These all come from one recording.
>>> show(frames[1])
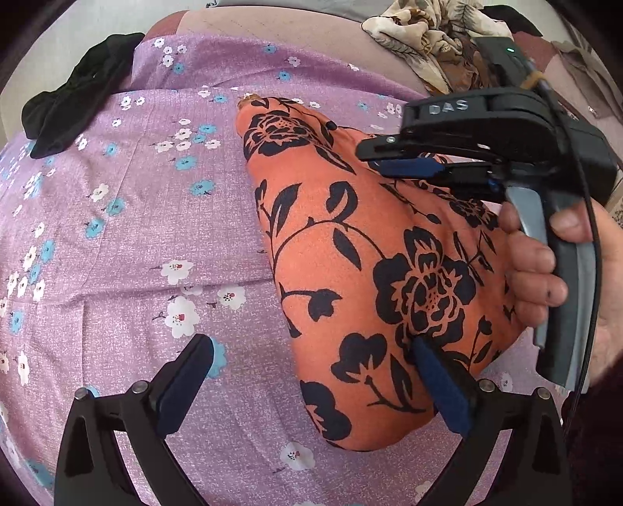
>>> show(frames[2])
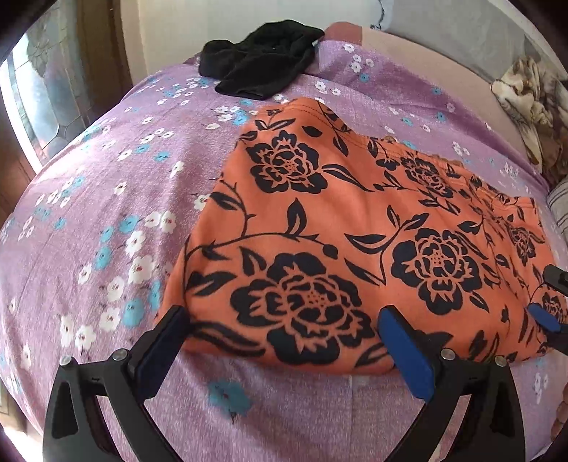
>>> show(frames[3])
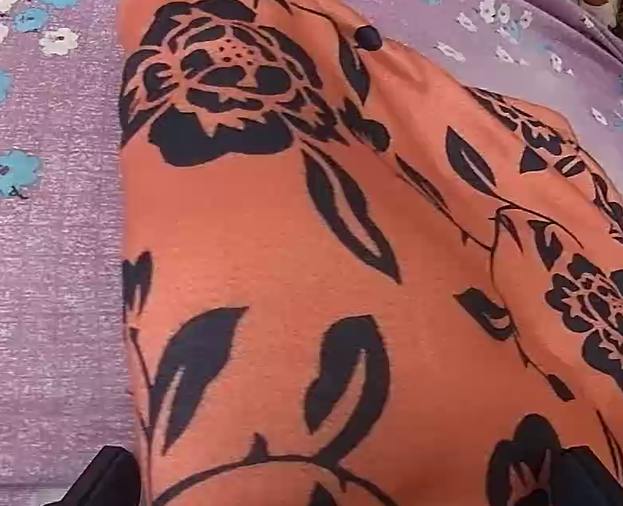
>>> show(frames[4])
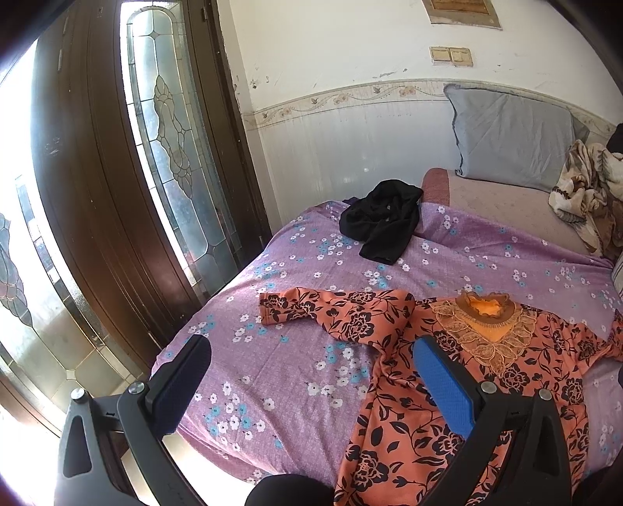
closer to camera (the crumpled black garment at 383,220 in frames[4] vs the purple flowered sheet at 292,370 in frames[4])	The purple flowered sheet.
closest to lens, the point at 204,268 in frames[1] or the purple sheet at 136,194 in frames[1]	The point at 204,268 in frames[1].
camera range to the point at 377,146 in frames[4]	91.8 cm.
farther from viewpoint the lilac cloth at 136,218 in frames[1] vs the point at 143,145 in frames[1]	The point at 143,145 in frames[1].
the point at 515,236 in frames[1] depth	9.2 cm.
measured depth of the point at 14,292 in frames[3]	12.5 cm.
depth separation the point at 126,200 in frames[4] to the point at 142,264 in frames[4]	9.5 cm.
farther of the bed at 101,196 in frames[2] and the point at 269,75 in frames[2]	The point at 269,75 in frames[2].
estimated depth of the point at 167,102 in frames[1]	25.8 cm.
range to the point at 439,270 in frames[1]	11.8 cm.
